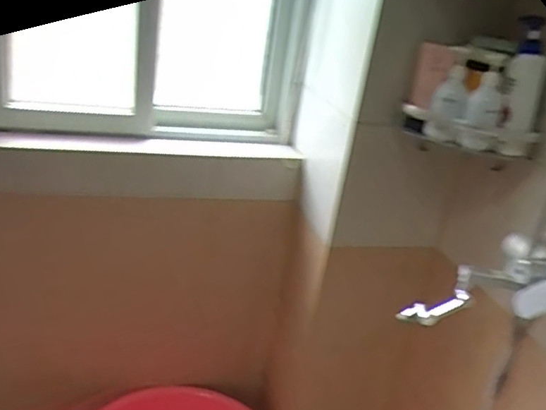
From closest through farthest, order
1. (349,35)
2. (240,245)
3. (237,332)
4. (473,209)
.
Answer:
1. (473,209)
2. (349,35)
3. (240,245)
4. (237,332)

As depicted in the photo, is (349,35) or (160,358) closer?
(349,35)

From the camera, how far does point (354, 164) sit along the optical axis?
1.180 meters

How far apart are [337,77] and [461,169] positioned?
0.440 meters

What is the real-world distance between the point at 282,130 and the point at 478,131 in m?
0.615

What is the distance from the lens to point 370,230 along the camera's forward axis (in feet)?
4.315

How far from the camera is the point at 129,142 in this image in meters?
1.482

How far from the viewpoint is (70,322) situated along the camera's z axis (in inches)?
58.34

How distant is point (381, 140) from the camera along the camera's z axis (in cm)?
117.8

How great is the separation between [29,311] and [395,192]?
1000 millimetres

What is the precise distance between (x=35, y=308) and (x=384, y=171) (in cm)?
97.3

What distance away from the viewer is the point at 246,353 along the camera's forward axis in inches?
70.44

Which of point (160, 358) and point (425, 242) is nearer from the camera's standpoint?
point (425, 242)

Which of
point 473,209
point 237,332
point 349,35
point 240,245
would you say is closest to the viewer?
point 473,209

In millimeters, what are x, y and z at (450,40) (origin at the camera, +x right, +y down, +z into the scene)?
(362, -337, 1110)

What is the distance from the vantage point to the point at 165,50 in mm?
1552

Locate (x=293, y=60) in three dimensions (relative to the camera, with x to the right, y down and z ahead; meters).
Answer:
(0.057, -0.409, 1.502)

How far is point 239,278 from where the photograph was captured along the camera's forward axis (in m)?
1.660

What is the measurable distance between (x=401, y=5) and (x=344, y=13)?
14.28 inches

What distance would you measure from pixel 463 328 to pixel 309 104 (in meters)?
0.702

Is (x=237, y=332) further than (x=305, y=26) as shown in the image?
Yes

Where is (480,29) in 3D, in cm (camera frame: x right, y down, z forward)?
(42.3, -35.9, 111.1)

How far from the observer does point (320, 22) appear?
1.371 meters
